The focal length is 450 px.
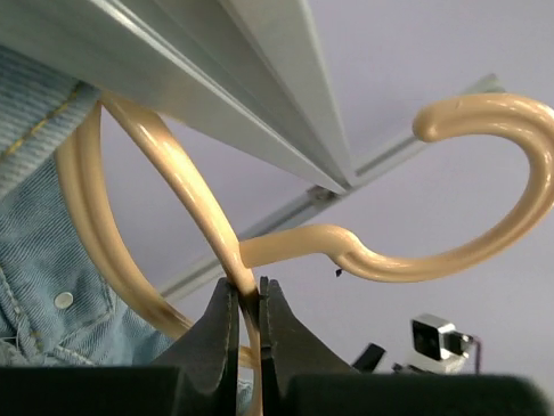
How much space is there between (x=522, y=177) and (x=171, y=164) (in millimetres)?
730

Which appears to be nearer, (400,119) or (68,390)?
(68,390)

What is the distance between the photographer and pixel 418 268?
149mm

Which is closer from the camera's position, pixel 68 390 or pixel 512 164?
pixel 68 390

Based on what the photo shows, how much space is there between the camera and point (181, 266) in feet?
2.689

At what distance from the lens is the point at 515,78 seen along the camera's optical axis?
694 millimetres

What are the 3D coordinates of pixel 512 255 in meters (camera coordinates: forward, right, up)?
(0.747, 0.392, -0.080)

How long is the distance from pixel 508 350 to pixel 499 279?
136 millimetres

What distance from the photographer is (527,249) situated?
29.20 inches

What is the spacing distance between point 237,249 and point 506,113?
82mm

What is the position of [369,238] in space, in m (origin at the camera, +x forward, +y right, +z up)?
(0.736, 0.152, -0.051)

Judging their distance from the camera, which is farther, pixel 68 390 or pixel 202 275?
pixel 202 275

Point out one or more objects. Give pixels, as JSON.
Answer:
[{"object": "tan plastic hanger", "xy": [550, 154]}]

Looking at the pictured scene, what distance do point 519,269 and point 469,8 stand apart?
42.7cm

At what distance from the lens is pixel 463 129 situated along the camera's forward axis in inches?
5.04

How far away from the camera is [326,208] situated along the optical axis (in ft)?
2.261

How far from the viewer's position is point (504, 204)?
71.5 cm

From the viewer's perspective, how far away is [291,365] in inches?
3.00
